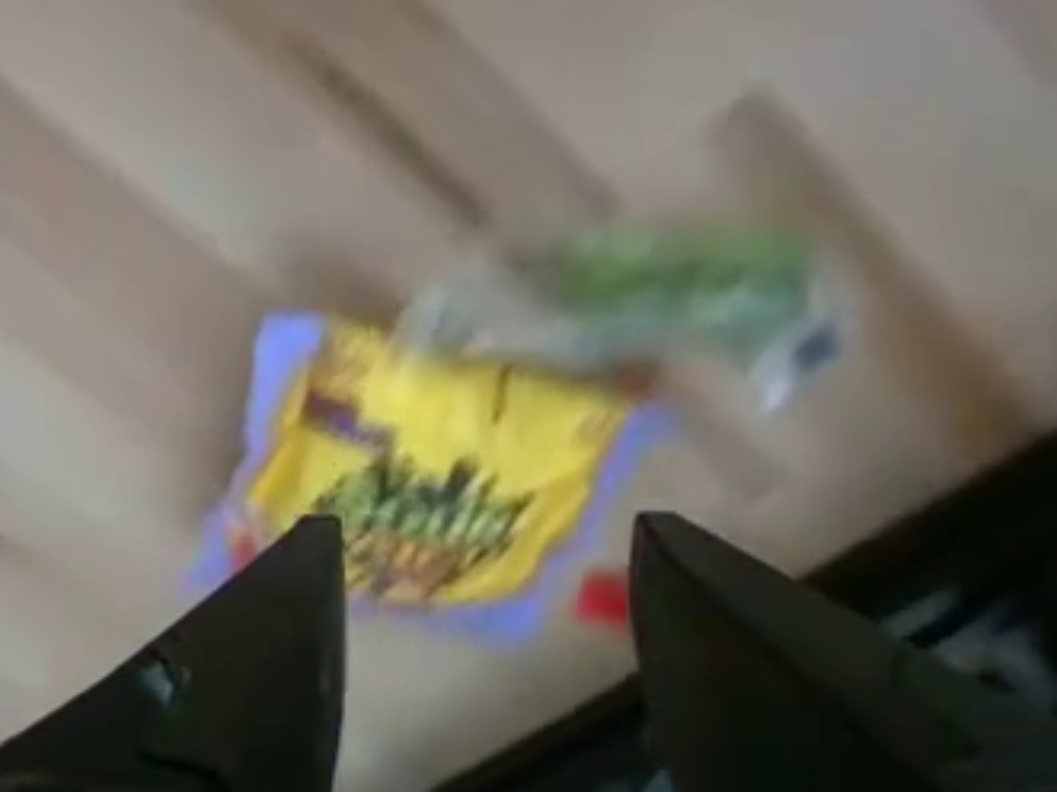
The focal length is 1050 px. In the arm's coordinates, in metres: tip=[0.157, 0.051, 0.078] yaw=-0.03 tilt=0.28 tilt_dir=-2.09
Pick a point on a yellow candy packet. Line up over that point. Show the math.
Yellow candy packet: pixel (435, 477)
Going straight down, the gripper lands at: (548, 215)
Offset right in the picture ~ -0.016 m
Offset up in the picture ~ -0.042 m
Picture right, in the arm's axes = (cos(yaw), sin(yaw)) = (cos(-0.03), sin(-0.03)) = (1.000, -0.030)
Picture up, in the arm's axes = (-sin(yaw), cos(yaw)) = (0.030, 1.000)
Move = offset right * picture right + offset up * picture up = -0.016 * (1.000, -0.030) + (-0.042) * (0.030, 1.000) = (-0.017, -0.042) m
New position = tip + move = (0.157, 0.051) + (-0.017, -0.042) = (0.140, 0.009) m
Distance to move = sqrt((-0.017)**2 + (-0.042)**2) = 0.045 m
Already lined up (within 0.02 m)? 0.045 >= 0.02, so no
